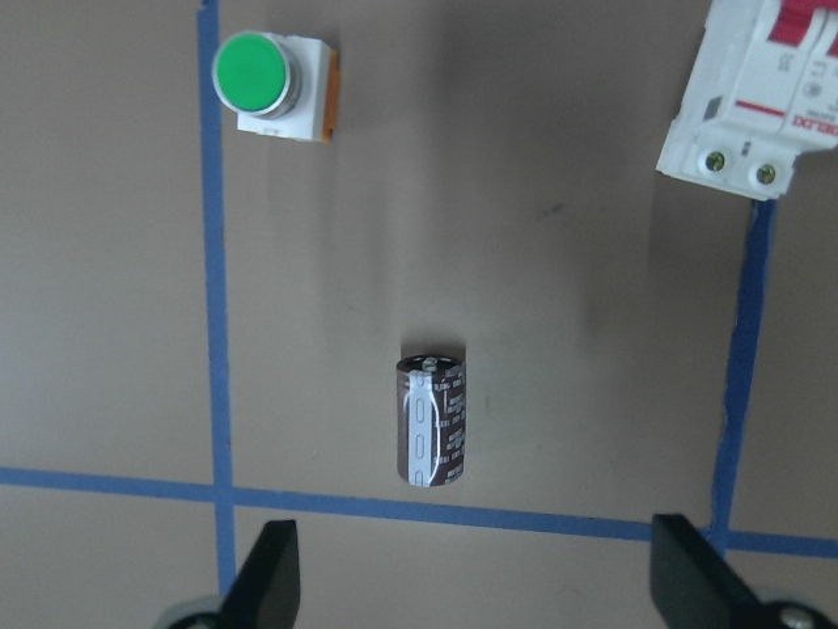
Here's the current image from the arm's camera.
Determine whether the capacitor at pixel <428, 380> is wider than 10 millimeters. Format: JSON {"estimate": true}
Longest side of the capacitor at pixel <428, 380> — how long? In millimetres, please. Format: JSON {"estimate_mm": 56}
